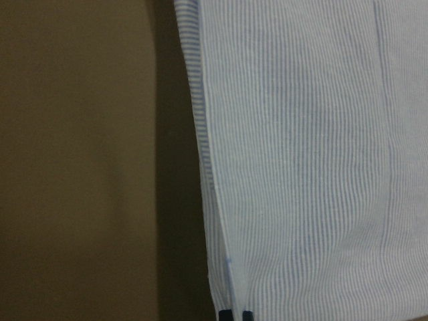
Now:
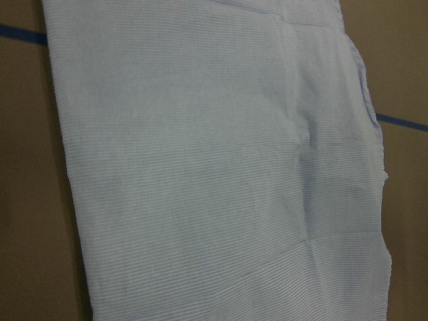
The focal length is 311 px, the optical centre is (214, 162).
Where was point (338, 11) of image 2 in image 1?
out of view
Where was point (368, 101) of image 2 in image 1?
out of view
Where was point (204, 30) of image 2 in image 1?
out of view
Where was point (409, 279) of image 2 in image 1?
out of view
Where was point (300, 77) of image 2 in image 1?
out of view
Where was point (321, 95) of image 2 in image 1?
out of view
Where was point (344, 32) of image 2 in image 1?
out of view
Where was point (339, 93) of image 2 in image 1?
out of view
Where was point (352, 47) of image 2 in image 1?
out of view
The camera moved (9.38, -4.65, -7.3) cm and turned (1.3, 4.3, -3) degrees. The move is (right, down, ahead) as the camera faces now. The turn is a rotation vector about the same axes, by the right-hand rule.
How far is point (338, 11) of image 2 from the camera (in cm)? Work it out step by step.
In image 1: out of view, so can't triangulate
Depth by eye ≈ 40.4 cm
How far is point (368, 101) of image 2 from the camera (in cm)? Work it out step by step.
In image 1: out of view, so can't triangulate
Depth by eye ≈ 39.4 cm
